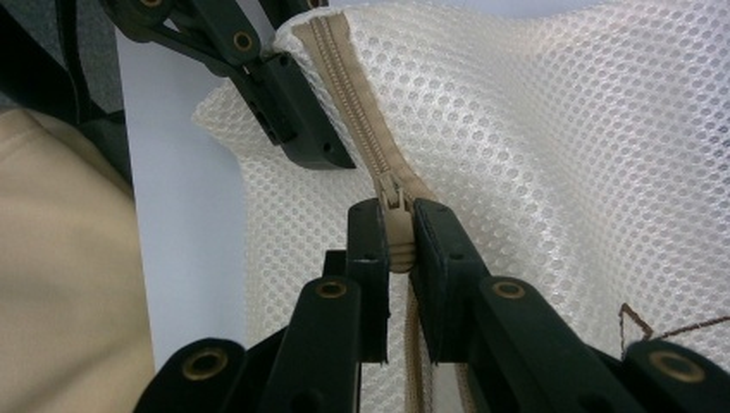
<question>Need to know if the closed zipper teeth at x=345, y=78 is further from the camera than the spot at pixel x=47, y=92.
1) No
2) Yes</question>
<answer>1</answer>
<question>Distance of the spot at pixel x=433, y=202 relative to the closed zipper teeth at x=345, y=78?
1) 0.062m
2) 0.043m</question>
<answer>2</answer>
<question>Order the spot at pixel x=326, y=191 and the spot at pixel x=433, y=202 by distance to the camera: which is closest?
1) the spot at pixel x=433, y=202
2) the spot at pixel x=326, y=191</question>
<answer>1</answer>
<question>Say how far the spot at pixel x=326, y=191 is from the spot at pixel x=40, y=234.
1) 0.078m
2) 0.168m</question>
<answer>2</answer>
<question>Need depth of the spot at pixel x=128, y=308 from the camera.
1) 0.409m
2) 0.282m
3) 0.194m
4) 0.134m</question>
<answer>3</answer>
